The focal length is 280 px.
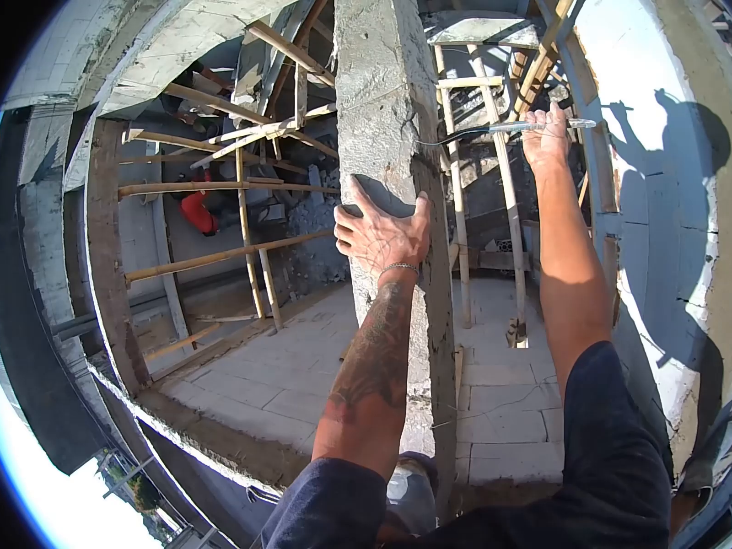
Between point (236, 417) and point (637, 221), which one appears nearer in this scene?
point (637, 221)

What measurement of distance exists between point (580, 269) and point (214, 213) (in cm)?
307.6

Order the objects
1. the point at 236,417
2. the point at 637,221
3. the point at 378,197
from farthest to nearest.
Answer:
the point at 236,417, the point at 637,221, the point at 378,197

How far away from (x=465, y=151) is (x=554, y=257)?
2731 mm

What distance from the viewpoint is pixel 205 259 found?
70.78 inches

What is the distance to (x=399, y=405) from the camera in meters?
0.255

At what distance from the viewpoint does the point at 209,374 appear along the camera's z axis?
52.69 inches

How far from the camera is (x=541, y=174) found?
1.038 ft

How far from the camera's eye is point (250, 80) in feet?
4.423

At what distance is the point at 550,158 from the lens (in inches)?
11.81

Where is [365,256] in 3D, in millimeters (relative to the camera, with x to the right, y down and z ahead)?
(-1, -24, 374)

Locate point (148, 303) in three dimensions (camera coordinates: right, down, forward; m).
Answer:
(-2.035, 0.240, 2.021)

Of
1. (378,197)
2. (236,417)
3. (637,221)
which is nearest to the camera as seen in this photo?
(378,197)

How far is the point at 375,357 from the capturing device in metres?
0.265

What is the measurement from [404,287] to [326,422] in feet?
0.567

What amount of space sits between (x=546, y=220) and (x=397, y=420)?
0.294 metres

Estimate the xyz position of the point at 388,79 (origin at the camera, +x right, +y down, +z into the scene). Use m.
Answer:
(0.025, -0.284, 0.337)

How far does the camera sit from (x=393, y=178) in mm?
362

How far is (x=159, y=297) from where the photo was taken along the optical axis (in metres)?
2.152

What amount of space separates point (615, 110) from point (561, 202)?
35.59 inches

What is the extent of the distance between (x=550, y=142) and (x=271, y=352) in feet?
5.537
